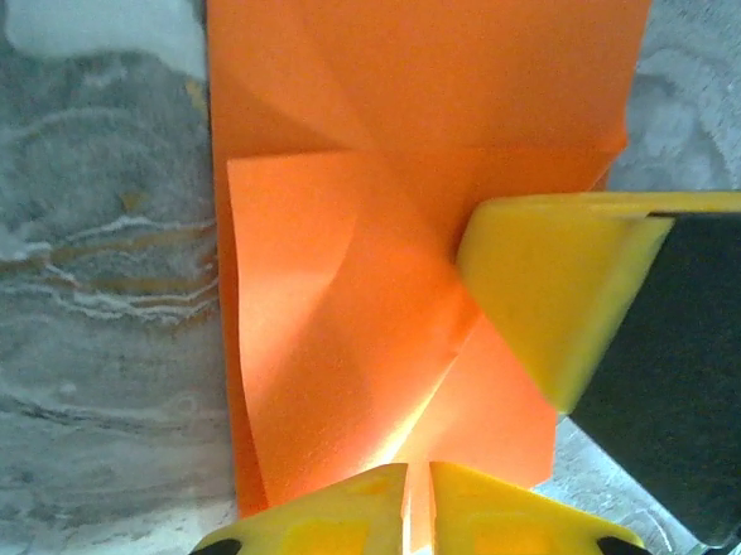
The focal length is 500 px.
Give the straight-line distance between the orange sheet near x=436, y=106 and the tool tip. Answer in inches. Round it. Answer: 3 in
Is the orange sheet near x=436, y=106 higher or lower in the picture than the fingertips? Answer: higher
